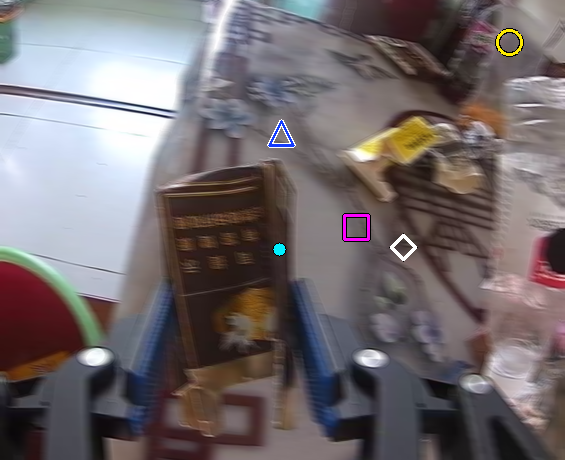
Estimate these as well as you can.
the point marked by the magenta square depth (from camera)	35.8 cm
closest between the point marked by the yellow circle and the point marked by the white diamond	The point marked by the white diamond
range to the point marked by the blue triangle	40.0 cm
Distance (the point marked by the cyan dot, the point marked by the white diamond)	27.9 cm
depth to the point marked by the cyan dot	11.8 cm
